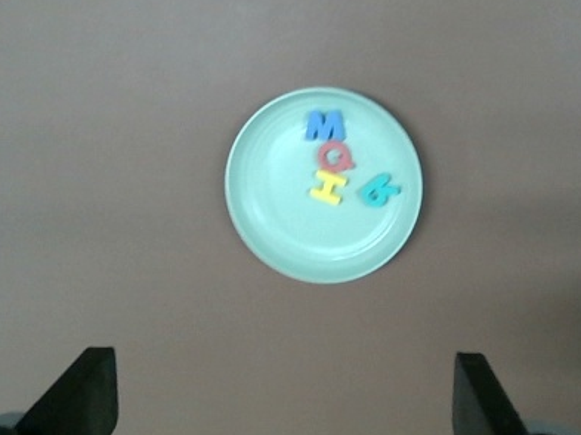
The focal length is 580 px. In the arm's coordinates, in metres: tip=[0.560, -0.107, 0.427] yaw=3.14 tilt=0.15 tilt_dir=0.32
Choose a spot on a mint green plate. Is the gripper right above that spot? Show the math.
Mint green plate: at (315, 240)
Where the gripper would land: (373, 167)
Gap right in the image ≈ -0.062 m
Gap up in the image ≈ -0.078 m
Image right, in the arm's axes = (cos(yaw), sin(yaw)) = (cos(3.14), sin(3.14)) = (-1.000, 0.002)
Image up, in the arm's axes = (-sin(yaw), cos(yaw)) = (-0.002, -1.000)
Move = gap right × image right + gap up × image up = -0.062 × (-1.000, 0.002) + (-0.078) × (-0.002, -1.000) = (0.062, 0.078) m
Target = tip + move = (0.560, -0.107) + (0.062, 0.078) = (0.622, -0.029) m
Length of the move = √(0.062² + 0.078²) = 0.100 m
Lined up (within 0.02 m)? 0.100 ≥ 0.02, so no
